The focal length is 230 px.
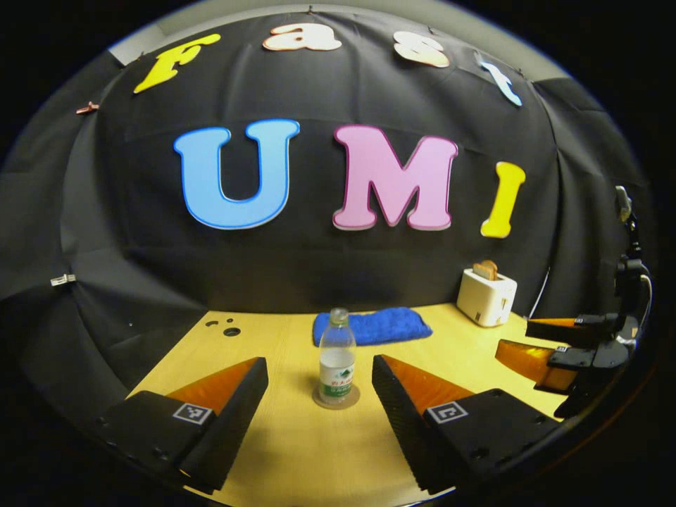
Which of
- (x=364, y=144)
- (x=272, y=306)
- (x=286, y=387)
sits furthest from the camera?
(x=272, y=306)

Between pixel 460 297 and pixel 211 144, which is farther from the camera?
pixel 460 297

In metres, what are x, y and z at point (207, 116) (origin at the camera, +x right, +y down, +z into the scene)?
(-0.339, -0.424, 0.420)

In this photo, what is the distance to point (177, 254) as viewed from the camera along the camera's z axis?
1.783ft

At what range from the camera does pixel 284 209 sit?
553mm

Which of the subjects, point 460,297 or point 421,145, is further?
point 460,297

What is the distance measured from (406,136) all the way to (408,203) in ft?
0.708

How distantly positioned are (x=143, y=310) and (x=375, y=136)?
920 millimetres

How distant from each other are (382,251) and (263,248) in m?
0.333

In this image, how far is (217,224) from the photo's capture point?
0.533m

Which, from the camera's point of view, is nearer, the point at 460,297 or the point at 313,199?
the point at 313,199

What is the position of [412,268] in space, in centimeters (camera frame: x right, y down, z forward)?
(23.5, 5.3, 68.3)

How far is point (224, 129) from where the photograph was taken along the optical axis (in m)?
0.445

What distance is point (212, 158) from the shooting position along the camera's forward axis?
46.7cm

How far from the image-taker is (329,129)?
49.2 cm

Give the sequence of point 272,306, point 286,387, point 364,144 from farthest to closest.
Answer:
point 272,306 → point 364,144 → point 286,387

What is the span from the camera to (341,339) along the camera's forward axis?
301mm

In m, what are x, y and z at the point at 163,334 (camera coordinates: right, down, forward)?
(-0.581, 0.310, 0.544)

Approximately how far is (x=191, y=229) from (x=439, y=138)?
0.766 meters

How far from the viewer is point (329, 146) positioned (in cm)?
50.8

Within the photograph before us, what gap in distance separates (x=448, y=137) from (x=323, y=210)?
0.462 meters

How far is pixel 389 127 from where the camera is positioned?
504mm

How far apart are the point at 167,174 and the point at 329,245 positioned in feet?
1.708
